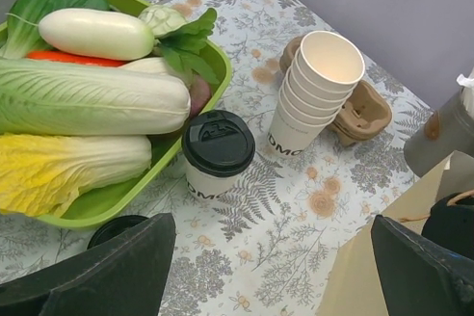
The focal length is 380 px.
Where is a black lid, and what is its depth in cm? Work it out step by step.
Location: (219, 141)
Opposite edges: (183, 143), (254, 143)
Size in pixels = 254 - 183 = 71 px
Real size: about 8.6 cm
Distance = focal length * real size / size in pixels = 380 * 8.6 / 71 = 46.0 cm
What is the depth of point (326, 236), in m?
0.571
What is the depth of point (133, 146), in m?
0.463
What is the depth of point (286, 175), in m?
0.603
